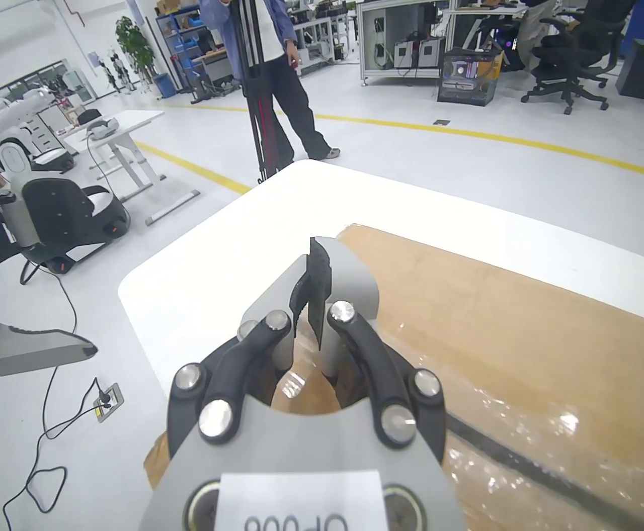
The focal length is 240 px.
How far is the spot at x=285, y=122 from where the picture was taken, in m? Answer: Roughly 2.7 m
What's the distance to the spot at x=411, y=2 from the camera position, in m? Answer: Roughly 2.2 m
What's nearer the camera in this picture, the spot at x=536, y=137 or the spot at x=161, y=178? Answer: The spot at x=536, y=137
